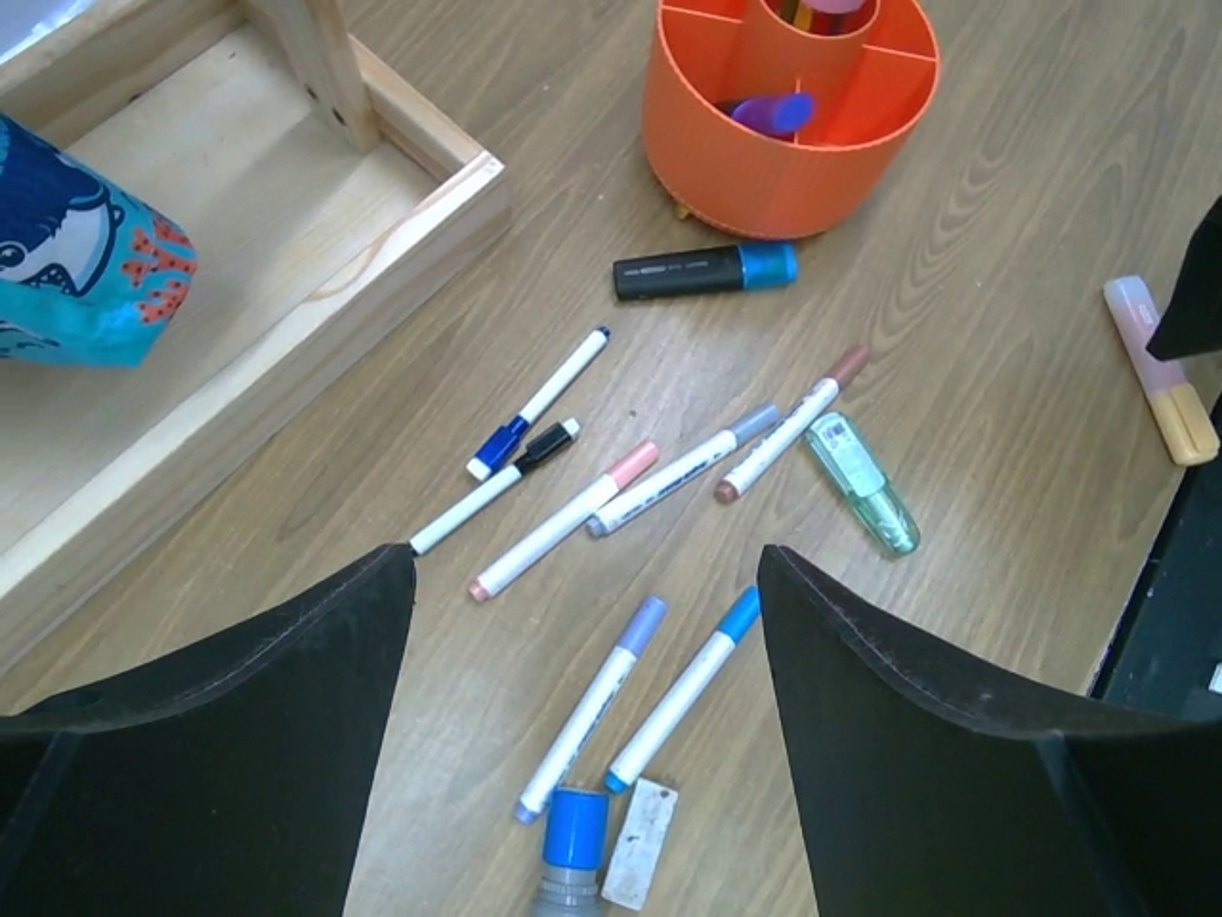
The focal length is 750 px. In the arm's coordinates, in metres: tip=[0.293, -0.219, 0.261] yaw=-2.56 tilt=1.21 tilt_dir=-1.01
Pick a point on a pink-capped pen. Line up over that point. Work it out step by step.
Pink-capped pen: at (520, 558)
Going straight down, the gripper lands at: (577, 661)
Gap right in the image ≈ -0.030 m
Gap up in the image ≈ 0.051 m
Image right, in the arm's axes = (cos(yaw), sin(yaw)) = (cos(-2.56), sin(-2.56)) = (-0.836, -0.549)
Image up, in the arm's axes = (-sin(yaw), cos(yaw)) = (0.549, -0.836)
Move = gap right × image right + gap up × image up = -0.030 × (-0.836, -0.549) + 0.051 × (0.549, -0.836) = (0.053, -0.026) m
New position = tip + move = (0.293, -0.219) + (0.053, -0.026) = (0.346, -0.245) m
Distance to move = √(0.053² + (-0.026)²) = 0.059 m
Already lined up (within 0.02 m)? 0.059 ≥ 0.02, so no
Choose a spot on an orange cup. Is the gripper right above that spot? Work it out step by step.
Orange cup: at (757, 186)
Going straight down, the gripper lands at: (577, 661)
Gap right in the image ≈ 0.088 m
Gap up in the image ≈ 0.233 m
Image right, in the arm's axes = (cos(yaw), sin(yaw)) = (cos(-2.56), sin(-2.56)) = (-0.836, -0.549)
Image up, in the arm's axes = (-sin(yaw), cos(yaw)) = (0.549, -0.836)
Move = gap right × image right + gap up × image up = 0.088 × (-0.836, -0.549) + 0.233 × (0.549, -0.836) = (0.054, -0.243) m
New position = tip + move = (0.293, -0.219) + (0.054, -0.243) = (0.347, -0.462) m
Distance to move = √(0.054² + (-0.243)²) = 0.249 m
Lined up (within 0.02 m)? 0.249 ≥ 0.02, so no
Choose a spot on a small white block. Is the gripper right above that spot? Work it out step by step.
Small white block: at (652, 810)
Going straight down, the gripper lands at: (577, 661)
Gap right in the image ≈ 0.036 m
Gap up in the image ≈ -0.069 m
Image right, in the arm's axes = (cos(yaw), sin(yaw)) = (cos(-2.56), sin(-2.56)) = (-0.836, -0.549)
Image up, in the arm's axes = (-sin(yaw), cos(yaw)) = (0.549, -0.836)
Move = gap right × image right + gap up × image up = 0.036 × (-0.836, -0.549) + (-0.069) × (0.549, -0.836) = (-0.068, 0.038) m
New position = tip + move = (0.293, -0.219) + (-0.068, 0.038) = (0.225, -0.181) m
Distance to move = √((-0.068)² + 0.038²) = 0.078 m
Lined up (within 0.02 m)? 0.078 ≥ 0.02, so no
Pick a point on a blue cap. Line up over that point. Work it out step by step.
Blue cap: at (575, 839)
Going straight down, the gripper lands at: (577, 661)
Gap right in the image ≈ 0.001 m
Gap up in the image ≈ -0.079 m
Image right, in the arm's axes = (cos(yaw), sin(yaw)) = (cos(-2.56), sin(-2.56)) = (-0.836, -0.549)
Image up, in the arm's axes = (-sin(yaw), cos(yaw)) = (0.549, -0.836)
Move = gap right × image right + gap up × image up = 0.001 × (-0.836, -0.549) + (-0.079) × (0.549, -0.836) = (-0.044, 0.065) m
New position = tip + move = (0.293, -0.219) + (-0.044, 0.065) = (0.249, -0.154) m
Distance to move = √((-0.044)² + 0.065²) = 0.078 m
Already lined up (within 0.02 m)? 0.078 ≥ 0.02, so no
